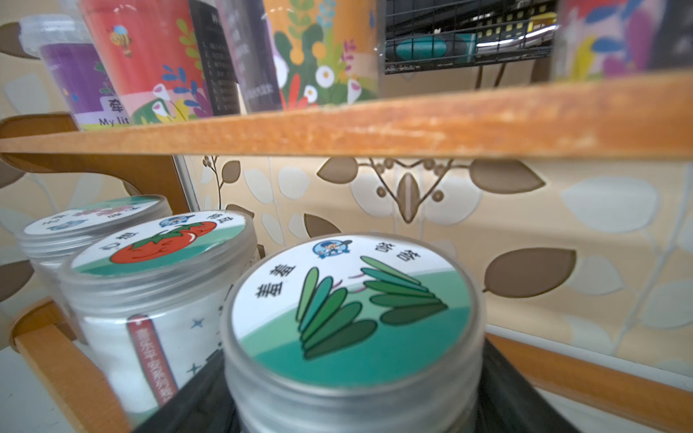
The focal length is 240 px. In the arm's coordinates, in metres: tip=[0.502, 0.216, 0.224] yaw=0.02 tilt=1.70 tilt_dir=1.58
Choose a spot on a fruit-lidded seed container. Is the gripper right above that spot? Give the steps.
Fruit-lidded seed container: pixel (352, 319)
Where the gripper would land: (353, 349)
Offset right in the picture: about 0.003 m
Offset up in the picture: about -0.018 m, after correcting for the viewing angle (in raw pixels, the point is above the landing spot)
Picture right, in the arm's axes = (cos(yaw), sin(yaw)) = (cos(0.02), sin(0.02)) = (1.000, 0.020)
Picture up, in the arm's axes = (-sin(yaw), cos(yaw)) = (-0.020, 1.000)
Move = offset right * picture right + offset up * picture up = 0.003 * (1.000, 0.020) + (-0.018) * (-0.020, 1.000) = (0.003, -0.018) m
Goal = tip + move = (0.502, 0.216) + (0.003, -0.018) = (0.505, 0.198) m
Distance to move = sqrt(0.003^2 + (-0.018)^2) = 0.018 m
Lined up (within 0.02 m)? 0.018 < 0.02, so yes
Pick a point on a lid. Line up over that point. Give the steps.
Lid: pixel (107, 218)
Where the gripper would land: (353, 349)
Offset right in the picture: about -0.172 m
Offset up in the picture: about 0.084 m
Picture right, in the arm's axes = (cos(yaw), sin(yaw)) = (cos(0.02), sin(0.02)) = (1.000, 0.020)
Picture up, in the arm's axes = (-sin(yaw), cos(yaw)) = (-0.020, 1.000)
Move = offset right * picture right + offset up * picture up = -0.172 * (1.000, 0.020) + 0.084 * (-0.020, 1.000) = (-0.174, 0.081) m
Goal = tip + move = (0.502, 0.216) + (-0.174, 0.081) = (0.328, 0.297) m
Distance to move = sqrt((-0.174)^2 + 0.081^2) = 0.192 m
Lined up before moving (within 0.02 m)? 0.192 >= 0.02, so no
